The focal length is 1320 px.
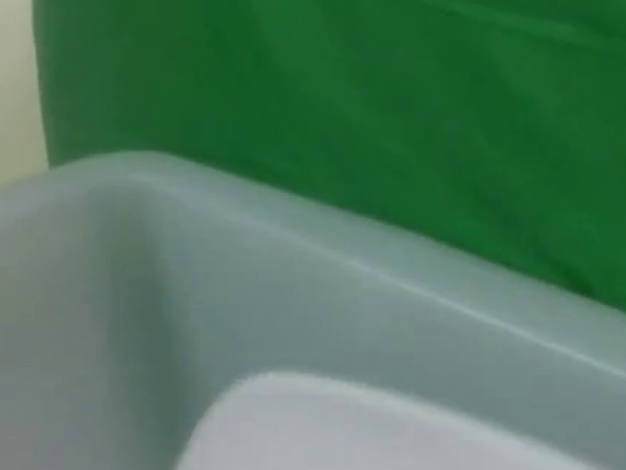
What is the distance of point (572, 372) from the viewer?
31.2 cm

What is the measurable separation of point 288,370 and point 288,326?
15 millimetres

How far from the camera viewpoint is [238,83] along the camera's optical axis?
0.40m

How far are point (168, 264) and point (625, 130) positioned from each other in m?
0.16

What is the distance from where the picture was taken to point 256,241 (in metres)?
0.39

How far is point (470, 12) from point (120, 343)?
0.16m

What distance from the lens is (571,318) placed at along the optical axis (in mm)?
326

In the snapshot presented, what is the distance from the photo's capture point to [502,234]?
351 millimetres

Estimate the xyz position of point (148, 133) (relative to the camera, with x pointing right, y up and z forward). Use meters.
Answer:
(-0.053, 0.033, 0.435)

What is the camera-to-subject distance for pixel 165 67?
420 millimetres

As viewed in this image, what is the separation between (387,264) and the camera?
1.167ft

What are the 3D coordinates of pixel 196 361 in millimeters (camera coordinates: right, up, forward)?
(-37, -41, 429)

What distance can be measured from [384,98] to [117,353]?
127mm

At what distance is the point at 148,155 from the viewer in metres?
0.43

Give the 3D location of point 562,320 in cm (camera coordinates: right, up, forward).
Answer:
(6.2, -2.1, 32.5)

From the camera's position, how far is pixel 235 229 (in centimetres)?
39.1

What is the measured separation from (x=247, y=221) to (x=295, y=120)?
0.108 ft

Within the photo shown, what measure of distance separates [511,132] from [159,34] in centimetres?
13.1
